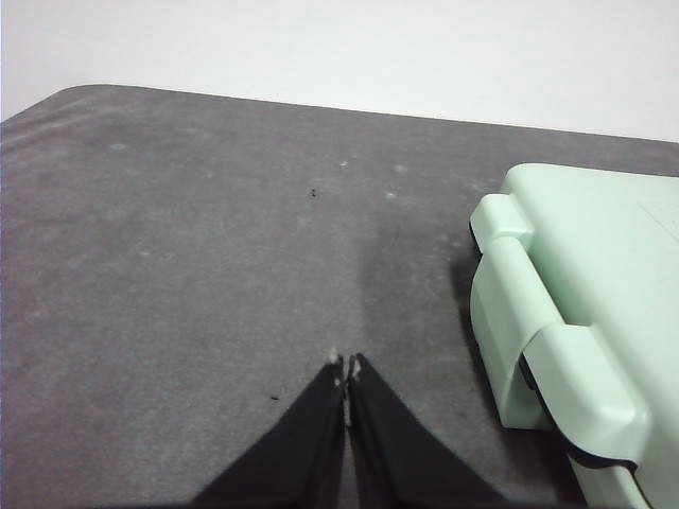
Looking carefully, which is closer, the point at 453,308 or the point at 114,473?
the point at 114,473

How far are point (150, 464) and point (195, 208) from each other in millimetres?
237

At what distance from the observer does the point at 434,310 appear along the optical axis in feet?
1.078

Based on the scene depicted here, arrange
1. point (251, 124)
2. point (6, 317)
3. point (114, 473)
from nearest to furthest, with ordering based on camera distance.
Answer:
point (114, 473), point (6, 317), point (251, 124)

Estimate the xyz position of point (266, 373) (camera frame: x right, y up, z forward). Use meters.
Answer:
(-0.045, -0.066, 0.267)

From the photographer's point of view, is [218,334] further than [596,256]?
Yes

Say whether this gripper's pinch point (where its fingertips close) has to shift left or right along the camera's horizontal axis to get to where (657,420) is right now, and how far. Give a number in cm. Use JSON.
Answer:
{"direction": "right", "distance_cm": 10.4}

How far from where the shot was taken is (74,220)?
0.375 metres

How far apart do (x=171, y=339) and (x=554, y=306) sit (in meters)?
0.207

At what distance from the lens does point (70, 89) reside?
0.632 m

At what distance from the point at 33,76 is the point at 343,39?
423mm

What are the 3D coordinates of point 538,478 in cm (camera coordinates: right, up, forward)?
(9.1, -10.6, 23.0)

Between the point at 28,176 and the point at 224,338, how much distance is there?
27.6 centimetres

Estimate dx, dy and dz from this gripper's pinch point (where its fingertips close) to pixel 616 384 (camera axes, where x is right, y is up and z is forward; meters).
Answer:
(0.097, -0.018, 0.053)

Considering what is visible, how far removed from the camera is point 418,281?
0.354 m

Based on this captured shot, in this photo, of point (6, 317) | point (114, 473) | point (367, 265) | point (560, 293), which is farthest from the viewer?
point (367, 265)

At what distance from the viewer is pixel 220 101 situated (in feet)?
2.154

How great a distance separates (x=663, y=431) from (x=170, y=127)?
1.772ft

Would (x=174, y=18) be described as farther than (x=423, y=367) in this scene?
Yes

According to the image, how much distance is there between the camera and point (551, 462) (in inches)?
9.36

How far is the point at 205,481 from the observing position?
0.213m

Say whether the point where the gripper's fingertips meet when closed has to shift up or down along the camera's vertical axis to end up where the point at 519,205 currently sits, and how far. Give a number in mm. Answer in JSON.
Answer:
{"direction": "up", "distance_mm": 60}

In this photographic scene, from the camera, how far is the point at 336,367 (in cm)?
11.3

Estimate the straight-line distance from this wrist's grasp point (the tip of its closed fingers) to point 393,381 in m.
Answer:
0.156

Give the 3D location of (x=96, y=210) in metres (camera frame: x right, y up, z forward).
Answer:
(-0.202, 0.036, 0.389)

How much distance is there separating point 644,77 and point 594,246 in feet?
1.801

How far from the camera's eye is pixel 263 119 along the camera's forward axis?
612 mm
